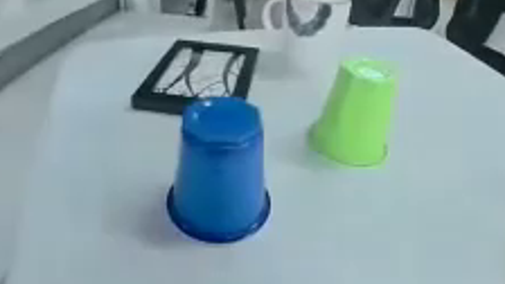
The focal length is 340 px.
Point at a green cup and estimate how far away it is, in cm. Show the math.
Pixel: (352, 131)
Endpoints: (325, 106), (390, 117)
Span in pixels = sqrt((390 - 325)^2 + (117 - 106)^2) = 66 px
Real span: about 5.2 cm
Depth = focal length * real span / span in pixels = 340 * 5.2 / 66 = 26.8 cm
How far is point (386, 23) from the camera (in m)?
1.43
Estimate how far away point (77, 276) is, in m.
0.19
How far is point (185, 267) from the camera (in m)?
0.20
